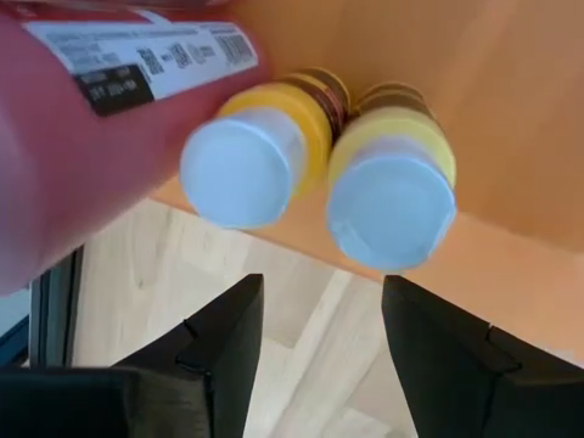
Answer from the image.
> The point at (x=489, y=251) farther than the point at (x=117, y=110) by? Roughly is fine. Spell it out.
eleven centimetres
> distance camera the point at (x=376, y=230)
Roughly is fine. Spell it out.
eight centimetres
> distance from camera to the point at (x=365, y=77)? Roughly is fine. Spell it out.
seventeen centimetres
> Give the depth of the point at (x=274, y=237) relative to the camera. Roughly is fine. Spell it out.
twenty-one centimetres
> How far are the point at (x=117, y=110) and the point at (x=489, y=251) from each other? Roughly is fine. Spell it out.
seventeen centimetres
> how far is it the point at (x=365, y=77) to the point at (x=506, y=121)
Roughly is fine. Spell it out.
six centimetres
